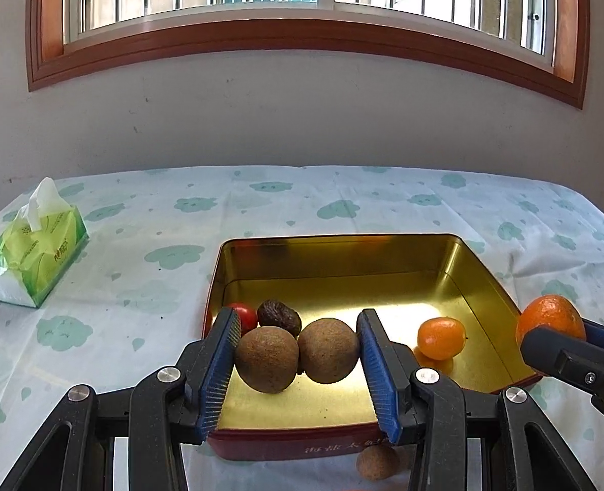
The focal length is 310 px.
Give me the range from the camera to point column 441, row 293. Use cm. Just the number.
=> 29.5
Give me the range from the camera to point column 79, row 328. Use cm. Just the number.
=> 23.0
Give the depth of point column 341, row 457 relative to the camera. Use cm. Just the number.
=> 16.6
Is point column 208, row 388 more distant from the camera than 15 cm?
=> No.
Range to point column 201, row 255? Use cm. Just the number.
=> 33.4
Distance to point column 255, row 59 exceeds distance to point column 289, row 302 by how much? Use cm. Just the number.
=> 26.9
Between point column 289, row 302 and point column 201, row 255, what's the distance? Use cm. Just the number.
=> 11.9
